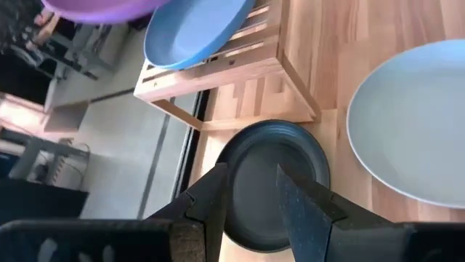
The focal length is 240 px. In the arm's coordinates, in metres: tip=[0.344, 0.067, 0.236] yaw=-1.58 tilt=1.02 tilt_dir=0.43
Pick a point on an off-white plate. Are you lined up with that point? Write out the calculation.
Off-white plate: at (405, 116)
Spot straight below the gripper: (357, 231)
Gap right in the picture ≈ 0.090 m
Gap up in the picture ≈ 0.129 m
Picture right, in the arm's axes = (cos(yaw), sin(yaw)) = (cos(-1.58), sin(-1.58)) = (-0.009, -1.000)
Picture up, in the arm's axes = (-sin(yaw), cos(yaw)) = (1.000, -0.009)
Move = gap right × picture right + gap up × picture up = 0.090 × (-0.009, -1.000) + 0.129 × (1.000, -0.009) = (0.128, -0.091) m
New position = tip + move = (0.344, 0.067) + (0.128, -0.091) = (0.472, -0.024) m
Length of the move = √(0.128² + (-0.091)²) = 0.157 m
Lined up (within 0.02 m)? 0.157 ≥ 0.02, so no
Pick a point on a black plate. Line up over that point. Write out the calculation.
Black plate: at (273, 142)
Spot straight below the gripper: (357, 231)
Gap right in the picture ≈ -0.092 m
Gap up in the picture ≈ 0.143 m
Picture right, in the arm's axes = (cos(yaw), sin(yaw)) = (cos(-1.58), sin(-1.58)) = (-0.009, -1.000)
Picture up, in the arm's axes = (-sin(yaw), cos(yaw)) = (1.000, -0.009)
Move = gap right × picture right + gap up × picture up = -0.092 × (-0.009, -1.000) + 0.143 × (1.000, -0.009) = (0.144, 0.091) m
New position = tip + move = (0.344, 0.067) + (0.144, 0.091) = (0.488, 0.158) m
Length of the move = √(0.144² + 0.091²) = 0.170 m
Lined up before moving (within 0.02 m)? 0.170 ≥ 0.02, so no
